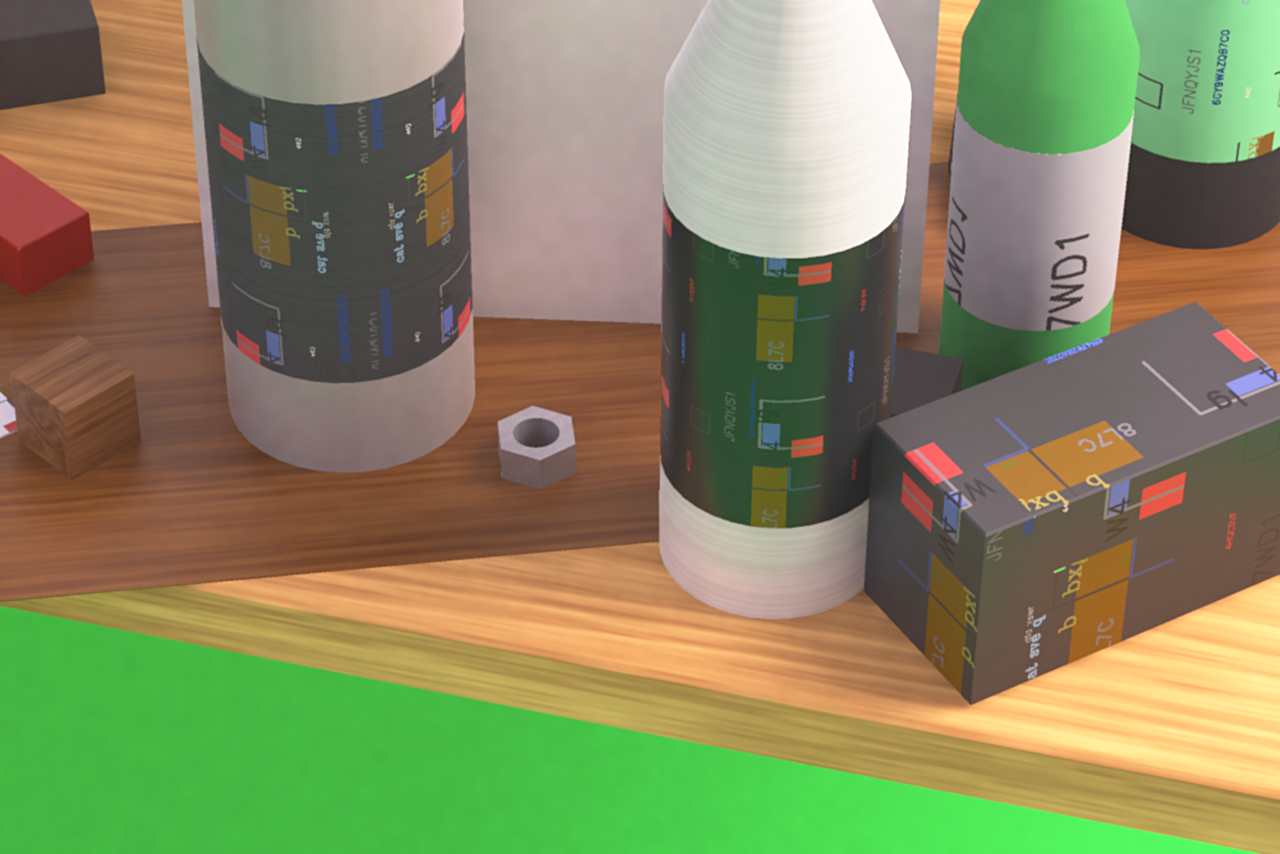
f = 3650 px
- the nut at (x=536, y=447) distance to camera: 1.28 m
- direct distance the block at (x=75, y=407)–pixel (x=9, y=433): 0.05 m
- distance from camera to the box at (x=1076, y=501): 1.15 m
- distance from the nut at (x=536, y=447) to pixel (x=985, y=229): 0.17 m
- line length the box at (x=1076, y=501) to pixel (x=443, y=99): 0.24 m
- point-to-point distance pixel (x=223, y=204)–pixel (x=292, y=346): 0.05 m
